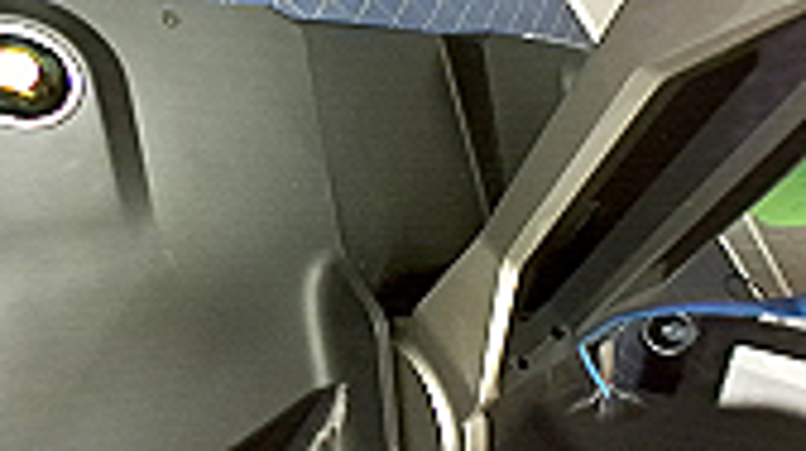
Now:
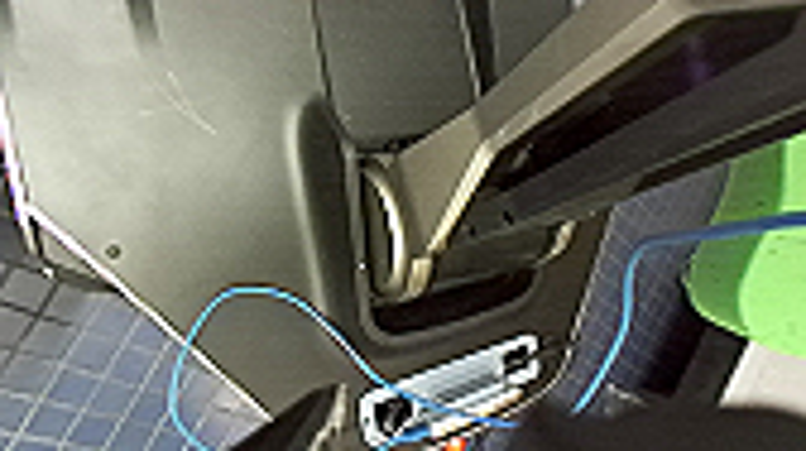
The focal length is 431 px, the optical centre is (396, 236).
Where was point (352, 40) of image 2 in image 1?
[360, 175]
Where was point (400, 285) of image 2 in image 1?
out of view
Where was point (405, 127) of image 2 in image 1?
[420, 262]
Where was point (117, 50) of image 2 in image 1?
[95, 238]
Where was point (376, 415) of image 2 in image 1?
out of view
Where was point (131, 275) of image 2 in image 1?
out of view
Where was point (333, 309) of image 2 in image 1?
out of view
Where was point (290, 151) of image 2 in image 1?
[307, 323]
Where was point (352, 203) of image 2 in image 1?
[388, 386]
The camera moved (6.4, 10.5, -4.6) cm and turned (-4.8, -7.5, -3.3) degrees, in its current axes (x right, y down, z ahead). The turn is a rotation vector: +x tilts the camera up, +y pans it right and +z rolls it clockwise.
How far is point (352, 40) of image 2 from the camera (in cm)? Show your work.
Match in image 1: (360, 175)
Lens distortion: small
Without the rotation = (360, 175) rotated by (4.8, 7.5, 3.3) degrees = (421, 137)
Shift in y = 137 - 40 = 97 px
Pixels from centre = 137 - 236 = -99 px
Depth = (focal length * move down - pixels from centre * move ahead) / shift = (431 * 10.5 - (-99) * (-4.6)) / 97 = (4525.5 - 455.4) / 97 = 4070.1 / 97 = 42.0 cm
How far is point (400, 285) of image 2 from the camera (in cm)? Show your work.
Match in image 1: out of view, so can't triangulate
Estimated depth: about 33.5 cm
